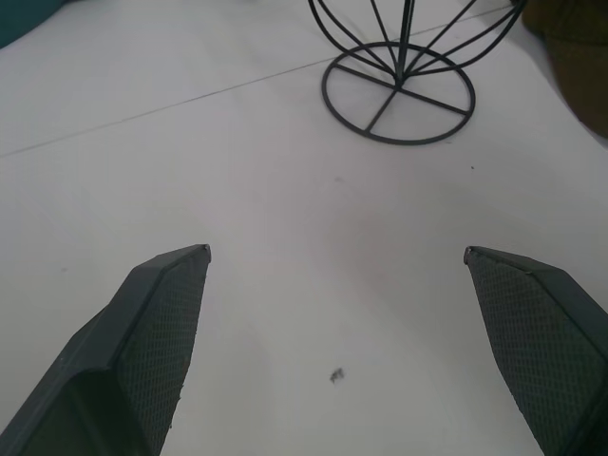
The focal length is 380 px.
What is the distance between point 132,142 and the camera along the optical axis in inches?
10.67

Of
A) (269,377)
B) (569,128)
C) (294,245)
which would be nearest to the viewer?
(269,377)

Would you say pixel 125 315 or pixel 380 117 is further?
pixel 380 117

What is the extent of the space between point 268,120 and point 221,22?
142mm

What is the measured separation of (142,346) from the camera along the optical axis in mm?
63

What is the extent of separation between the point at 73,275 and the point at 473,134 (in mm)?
280

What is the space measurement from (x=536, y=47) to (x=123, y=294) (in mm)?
389

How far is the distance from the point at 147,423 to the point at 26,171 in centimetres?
26.5

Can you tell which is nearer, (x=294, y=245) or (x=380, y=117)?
(x=294, y=245)

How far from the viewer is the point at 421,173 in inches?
9.99

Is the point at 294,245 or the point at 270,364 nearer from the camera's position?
the point at 270,364

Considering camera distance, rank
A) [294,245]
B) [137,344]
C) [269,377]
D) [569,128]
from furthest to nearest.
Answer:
1. [569,128]
2. [294,245]
3. [269,377]
4. [137,344]

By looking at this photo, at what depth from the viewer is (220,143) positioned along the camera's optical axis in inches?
10.61

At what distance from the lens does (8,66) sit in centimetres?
32.0

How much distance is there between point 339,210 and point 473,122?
0.434ft

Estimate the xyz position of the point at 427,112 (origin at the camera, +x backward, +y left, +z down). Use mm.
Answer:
(-285, -94, -90)

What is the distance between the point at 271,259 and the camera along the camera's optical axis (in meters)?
0.218

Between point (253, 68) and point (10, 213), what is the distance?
0.678 feet

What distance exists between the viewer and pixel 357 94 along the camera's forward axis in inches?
11.66

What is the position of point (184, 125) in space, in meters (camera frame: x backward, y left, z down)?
(-0.280, 0.090, -0.078)

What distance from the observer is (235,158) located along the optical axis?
0.262m

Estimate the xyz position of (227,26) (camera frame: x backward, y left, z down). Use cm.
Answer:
(-34.7, 7.2, -19.1)

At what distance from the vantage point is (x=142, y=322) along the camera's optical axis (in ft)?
0.208
